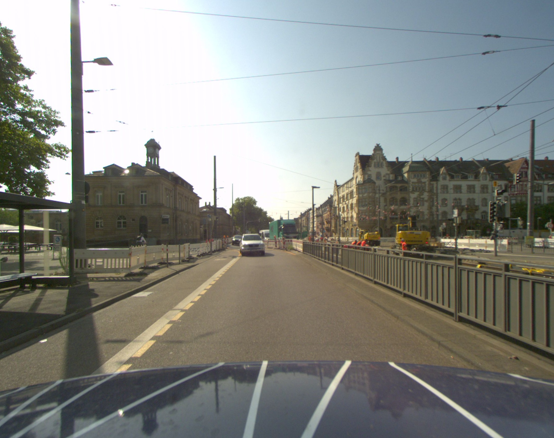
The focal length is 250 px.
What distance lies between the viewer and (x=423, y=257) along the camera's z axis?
2326 centimetres

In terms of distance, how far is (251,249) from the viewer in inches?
726

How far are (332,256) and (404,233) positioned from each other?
14.9 metres

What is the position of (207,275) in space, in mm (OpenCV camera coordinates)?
(-3089, 2469, 10439)

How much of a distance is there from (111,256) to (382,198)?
2646 inches

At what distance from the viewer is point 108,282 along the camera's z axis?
27.9ft

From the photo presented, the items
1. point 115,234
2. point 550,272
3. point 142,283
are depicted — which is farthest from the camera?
point 115,234

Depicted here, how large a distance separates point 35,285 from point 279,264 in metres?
10.1

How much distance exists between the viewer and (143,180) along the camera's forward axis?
35.9 m

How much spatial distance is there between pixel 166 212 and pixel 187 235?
29.7ft

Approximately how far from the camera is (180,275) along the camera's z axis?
1071 cm

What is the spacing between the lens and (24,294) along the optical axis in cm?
643

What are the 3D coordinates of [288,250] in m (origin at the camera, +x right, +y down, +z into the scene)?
(1.15, 3.38, 25.39)

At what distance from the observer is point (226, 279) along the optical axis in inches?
365

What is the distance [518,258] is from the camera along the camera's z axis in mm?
16151

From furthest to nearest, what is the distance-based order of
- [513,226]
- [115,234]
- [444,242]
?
[513,226], [115,234], [444,242]

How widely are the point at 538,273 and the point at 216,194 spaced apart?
3333 cm

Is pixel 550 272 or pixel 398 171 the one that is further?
pixel 398 171

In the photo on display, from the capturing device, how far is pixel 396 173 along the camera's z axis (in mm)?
68182

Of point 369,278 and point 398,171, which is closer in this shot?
point 369,278

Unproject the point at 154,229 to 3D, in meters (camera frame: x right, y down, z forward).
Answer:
(-18.20, 1.66, 35.35)

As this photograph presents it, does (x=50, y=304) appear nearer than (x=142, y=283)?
Yes

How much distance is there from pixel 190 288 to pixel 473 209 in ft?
264
